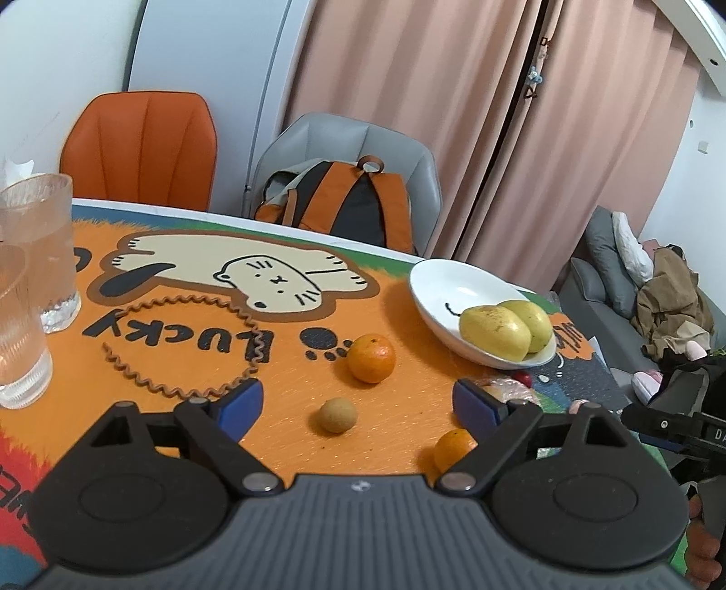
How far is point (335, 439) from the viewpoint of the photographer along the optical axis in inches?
9.14

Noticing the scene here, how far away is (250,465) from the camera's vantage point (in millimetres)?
65

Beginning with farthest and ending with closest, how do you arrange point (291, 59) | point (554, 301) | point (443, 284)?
point (554, 301)
point (291, 59)
point (443, 284)

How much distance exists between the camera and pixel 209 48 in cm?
71.7

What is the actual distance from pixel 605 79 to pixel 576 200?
0.769m

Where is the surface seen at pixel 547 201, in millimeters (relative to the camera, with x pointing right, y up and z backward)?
(1033, 554, -1589)

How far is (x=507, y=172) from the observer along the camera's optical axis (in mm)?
1487

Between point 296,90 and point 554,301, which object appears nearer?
point 296,90

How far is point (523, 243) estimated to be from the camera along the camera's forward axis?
173.8 centimetres

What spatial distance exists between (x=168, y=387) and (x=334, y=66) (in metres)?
1.434

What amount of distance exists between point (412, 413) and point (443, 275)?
0.227m

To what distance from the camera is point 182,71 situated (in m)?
0.739

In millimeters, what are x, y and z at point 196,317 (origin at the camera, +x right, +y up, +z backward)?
(-153, -14, -289)

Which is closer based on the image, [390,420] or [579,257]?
[390,420]

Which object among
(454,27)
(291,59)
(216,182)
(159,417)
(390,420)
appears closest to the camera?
(159,417)

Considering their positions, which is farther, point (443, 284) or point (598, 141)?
point (598, 141)

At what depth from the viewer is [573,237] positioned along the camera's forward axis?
5.792 feet

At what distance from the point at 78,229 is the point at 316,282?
0.353 meters

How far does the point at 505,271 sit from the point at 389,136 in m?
1.307

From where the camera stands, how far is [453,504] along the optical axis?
53 millimetres

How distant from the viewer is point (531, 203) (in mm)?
1583

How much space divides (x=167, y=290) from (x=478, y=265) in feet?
5.634

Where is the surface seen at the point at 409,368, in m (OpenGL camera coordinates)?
(0.047, -0.064, -0.318)
